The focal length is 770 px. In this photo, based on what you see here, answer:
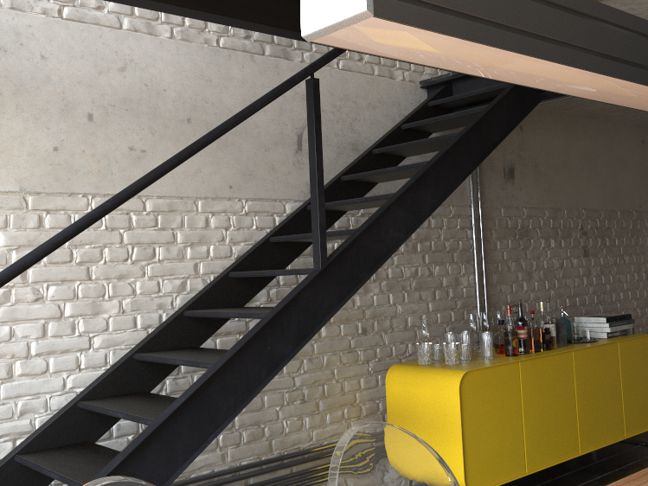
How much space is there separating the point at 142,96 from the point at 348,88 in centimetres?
134

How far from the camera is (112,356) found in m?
3.50

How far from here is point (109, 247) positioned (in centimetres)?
352

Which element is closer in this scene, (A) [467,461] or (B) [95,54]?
(B) [95,54]

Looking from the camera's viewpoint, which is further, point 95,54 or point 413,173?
point 413,173

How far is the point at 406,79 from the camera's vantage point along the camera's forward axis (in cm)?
484

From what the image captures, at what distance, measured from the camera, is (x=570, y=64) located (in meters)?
1.12

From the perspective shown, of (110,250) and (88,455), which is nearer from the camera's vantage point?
(88,455)

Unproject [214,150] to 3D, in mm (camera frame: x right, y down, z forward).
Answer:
(-553, -474, 3896)

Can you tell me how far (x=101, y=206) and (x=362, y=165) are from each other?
6.50ft

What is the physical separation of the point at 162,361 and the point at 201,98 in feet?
4.62

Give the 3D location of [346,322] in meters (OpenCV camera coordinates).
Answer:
(0.13, 0.46, 4.41)

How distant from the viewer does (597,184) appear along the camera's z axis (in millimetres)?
6236

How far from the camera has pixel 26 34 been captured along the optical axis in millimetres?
3320

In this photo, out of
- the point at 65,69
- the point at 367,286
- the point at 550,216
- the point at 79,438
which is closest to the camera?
the point at 79,438

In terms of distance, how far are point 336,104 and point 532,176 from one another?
1940 millimetres

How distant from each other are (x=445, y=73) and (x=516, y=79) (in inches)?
159

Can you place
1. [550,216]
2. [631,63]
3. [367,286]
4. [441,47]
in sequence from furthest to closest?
[550,216]
[367,286]
[631,63]
[441,47]

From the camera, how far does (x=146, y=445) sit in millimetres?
2600

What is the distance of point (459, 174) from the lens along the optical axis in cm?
371

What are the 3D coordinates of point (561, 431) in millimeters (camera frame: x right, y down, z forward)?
(1415, 1121, 4575)

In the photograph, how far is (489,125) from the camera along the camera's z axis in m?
3.88

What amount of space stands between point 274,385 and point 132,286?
3.12 feet
